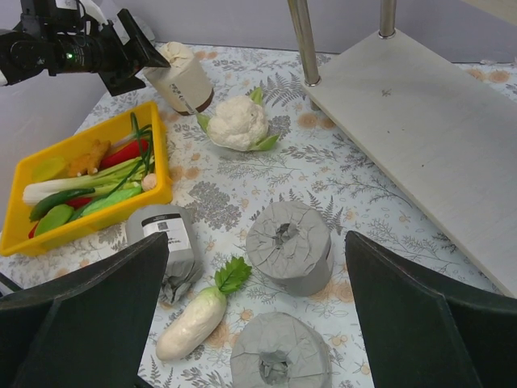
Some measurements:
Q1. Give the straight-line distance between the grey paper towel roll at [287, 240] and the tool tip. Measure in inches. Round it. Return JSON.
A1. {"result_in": 10}

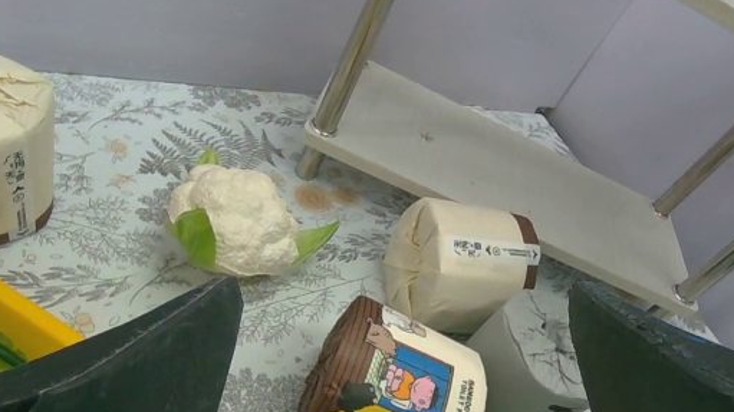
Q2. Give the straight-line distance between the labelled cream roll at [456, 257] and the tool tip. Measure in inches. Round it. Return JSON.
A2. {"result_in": 13}

